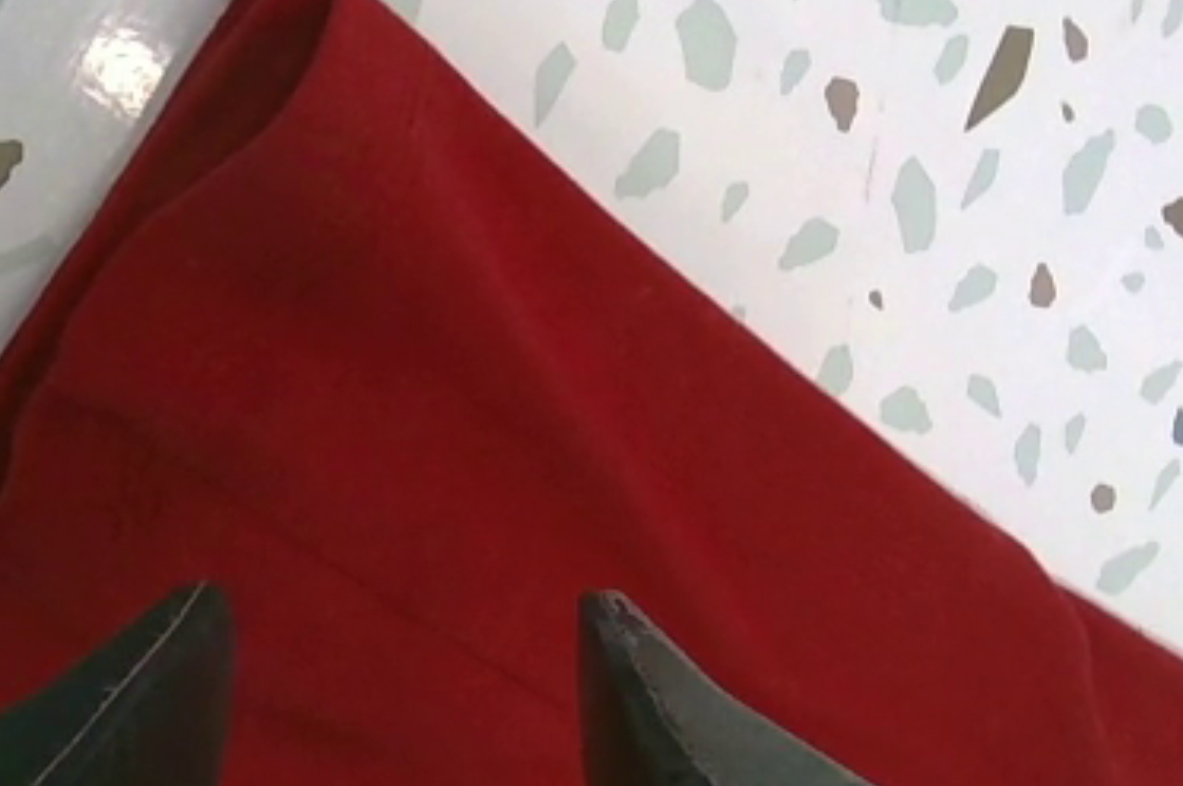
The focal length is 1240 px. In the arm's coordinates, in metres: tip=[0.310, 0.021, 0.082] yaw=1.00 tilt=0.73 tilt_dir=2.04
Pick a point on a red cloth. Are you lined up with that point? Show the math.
Red cloth: pixel (353, 372)
Spot straight below the gripper: (254, 475)
Gap right in the picture ~ 0.017 m
Gap up in the picture ~ 0.017 m
Picture right, in the arm's axes = (cos(yaw), sin(yaw)) = (cos(1.00), sin(1.00)) = (0.540, 0.841)
Picture up, in the arm's axes = (-sin(yaw), cos(yaw)) = (-0.841, 0.540)
Move = gap right * picture right + gap up * picture up = 0.017 * (0.540, 0.841) + 0.017 * (-0.841, 0.540) = (-0.005, 0.023) m
Target = tip + move = (0.310, 0.021) + (-0.005, 0.023) = (0.305, 0.044) m
Distance to move = sqrt((-0.005)**2 + 0.023**2) = 0.024 m
Lined up (within 0.02 m)? 0.024 >= 0.02, so no
